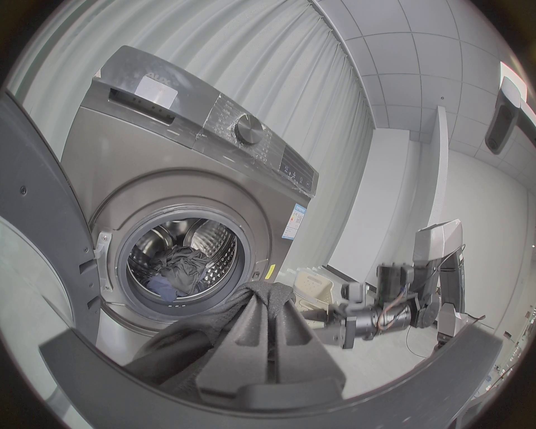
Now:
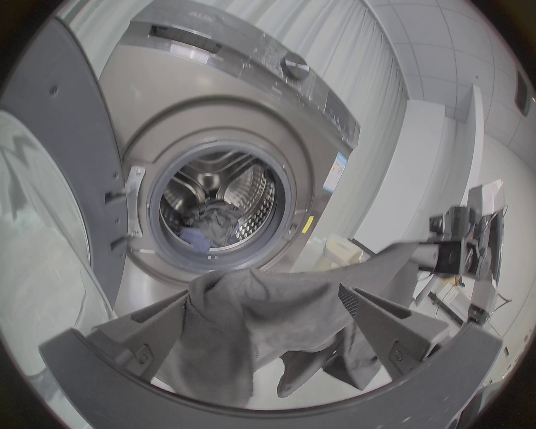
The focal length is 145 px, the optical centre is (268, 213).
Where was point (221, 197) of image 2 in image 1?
[189, 242]
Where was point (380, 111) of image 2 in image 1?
[345, 146]
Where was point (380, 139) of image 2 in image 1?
[346, 171]
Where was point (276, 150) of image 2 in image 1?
[233, 211]
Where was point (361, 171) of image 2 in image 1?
[329, 203]
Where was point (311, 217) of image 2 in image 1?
[273, 265]
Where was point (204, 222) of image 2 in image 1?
[171, 271]
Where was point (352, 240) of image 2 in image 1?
[327, 266]
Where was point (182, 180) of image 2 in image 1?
hidden
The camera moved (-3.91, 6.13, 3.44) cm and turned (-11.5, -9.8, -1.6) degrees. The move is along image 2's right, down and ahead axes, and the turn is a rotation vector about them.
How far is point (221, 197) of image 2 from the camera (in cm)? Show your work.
Same point in image 1: (189, 242)
Lens distortion: too large to triangulate
Depth ≈ 55.0 cm
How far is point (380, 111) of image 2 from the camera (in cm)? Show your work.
Same point in image 1: (345, 146)
Lens distortion: too large to triangulate
Depth ≈ 122.7 cm
